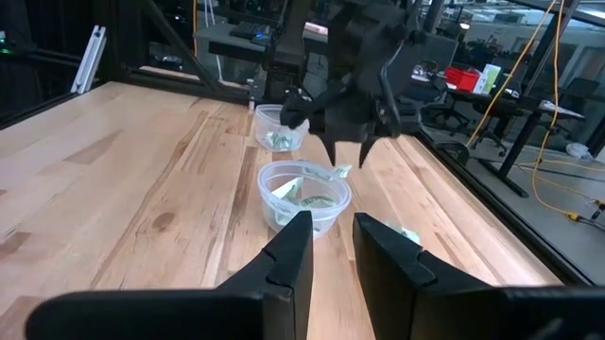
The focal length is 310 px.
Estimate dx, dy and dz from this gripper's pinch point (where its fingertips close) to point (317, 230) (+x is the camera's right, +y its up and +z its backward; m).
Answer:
(0.002, -0.044, -0.216)

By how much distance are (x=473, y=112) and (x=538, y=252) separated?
3513 mm

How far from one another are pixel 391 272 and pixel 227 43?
1307 millimetres

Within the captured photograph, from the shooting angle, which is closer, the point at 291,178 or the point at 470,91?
the point at 291,178

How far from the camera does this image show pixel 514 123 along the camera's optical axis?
132.15 inches

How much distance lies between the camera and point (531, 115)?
8.586 feet

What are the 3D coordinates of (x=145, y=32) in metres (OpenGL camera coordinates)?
(-0.388, 0.337, -0.737)

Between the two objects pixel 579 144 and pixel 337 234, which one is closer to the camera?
pixel 337 234

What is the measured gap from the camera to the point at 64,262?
0.842ft

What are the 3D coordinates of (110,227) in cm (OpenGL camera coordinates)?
(-19.4, -5.5, -30.2)

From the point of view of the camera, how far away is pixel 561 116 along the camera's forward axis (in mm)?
2523

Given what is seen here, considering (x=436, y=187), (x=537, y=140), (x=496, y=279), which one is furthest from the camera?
(x=537, y=140)

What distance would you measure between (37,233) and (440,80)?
2605 mm

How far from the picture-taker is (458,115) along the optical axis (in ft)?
11.39

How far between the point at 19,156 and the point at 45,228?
0.15 meters

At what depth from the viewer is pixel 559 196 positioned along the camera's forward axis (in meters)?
2.79

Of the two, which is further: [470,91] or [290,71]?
[470,91]

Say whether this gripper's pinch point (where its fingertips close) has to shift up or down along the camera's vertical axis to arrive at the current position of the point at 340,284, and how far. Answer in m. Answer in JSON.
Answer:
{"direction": "down", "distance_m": 0.092}

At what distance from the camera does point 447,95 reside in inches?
98.99

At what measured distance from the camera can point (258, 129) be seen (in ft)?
1.75

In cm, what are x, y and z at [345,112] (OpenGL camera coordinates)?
(4.6, 6.8, -35.5)

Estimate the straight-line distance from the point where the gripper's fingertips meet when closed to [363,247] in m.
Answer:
0.02

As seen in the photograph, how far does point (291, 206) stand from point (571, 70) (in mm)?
4769

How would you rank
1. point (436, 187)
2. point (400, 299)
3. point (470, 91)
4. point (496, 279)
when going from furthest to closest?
point (470, 91)
point (436, 187)
point (496, 279)
point (400, 299)

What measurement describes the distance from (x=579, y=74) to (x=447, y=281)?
493.4 centimetres

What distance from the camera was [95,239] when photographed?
0.932ft

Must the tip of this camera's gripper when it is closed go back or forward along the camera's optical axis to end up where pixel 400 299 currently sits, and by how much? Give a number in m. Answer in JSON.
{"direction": "back", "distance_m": 0.043}
